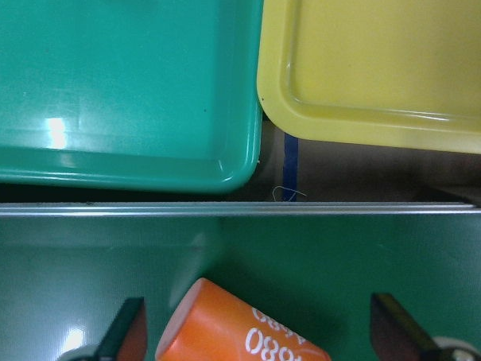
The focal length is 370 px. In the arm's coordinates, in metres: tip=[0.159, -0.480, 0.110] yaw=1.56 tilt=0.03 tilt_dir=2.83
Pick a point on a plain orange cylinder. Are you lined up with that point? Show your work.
Plain orange cylinder: pixel (213, 327)
Going straight down, the gripper lands at: (249, 269)
Error right in the image: about -0.019 m
Error up in the image: about -0.017 m
Image right, in the arm's axes = (cos(yaw), sin(yaw)) = (cos(1.56), sin(1.56)) = (0.011, 1.000)
Image up, in the arm's axes = (-sin(yaw), cos(yaw)) = (-1.000, 0.011)
Move = error right * image right + error up * image up = -0.019 * (0.011, 1.000) + (-0.017) * (-1.000, 0.011) = (0.017, -0.019) m
Goal = tip + move = (0.159, -0.480) + (0.017, -0.019) = (0.176, -0.499) m
Distance to move = sqrt(0.017^2 + (-0.019)^2) = 0.025 m
Lined up (within 0.02 m)? 0.025 >= 0.02, so no
